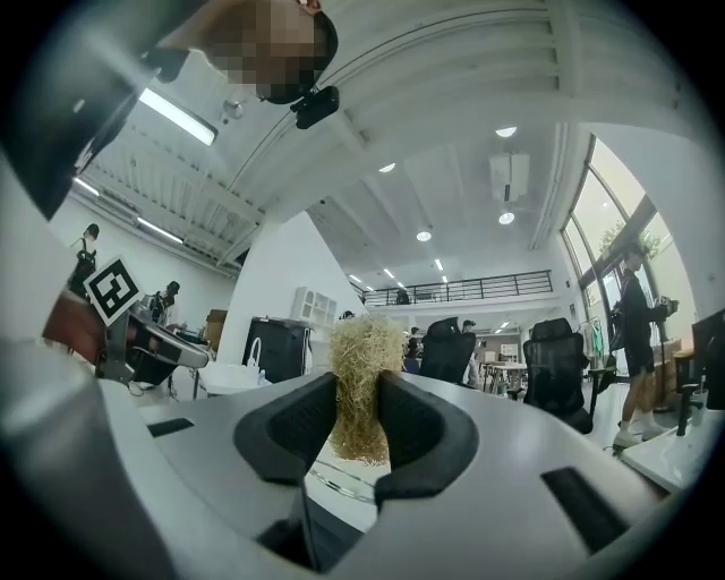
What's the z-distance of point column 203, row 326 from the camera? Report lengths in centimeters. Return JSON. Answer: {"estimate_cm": 244.2}
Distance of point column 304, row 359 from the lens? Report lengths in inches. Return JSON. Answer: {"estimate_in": 71.2}
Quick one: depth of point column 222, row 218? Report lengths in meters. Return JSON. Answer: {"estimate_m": 2.482}
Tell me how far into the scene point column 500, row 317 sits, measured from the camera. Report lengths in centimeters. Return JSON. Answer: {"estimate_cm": 439.7}
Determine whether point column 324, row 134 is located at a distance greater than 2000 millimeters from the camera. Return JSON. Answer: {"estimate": false}
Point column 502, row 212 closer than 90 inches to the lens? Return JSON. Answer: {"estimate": false}
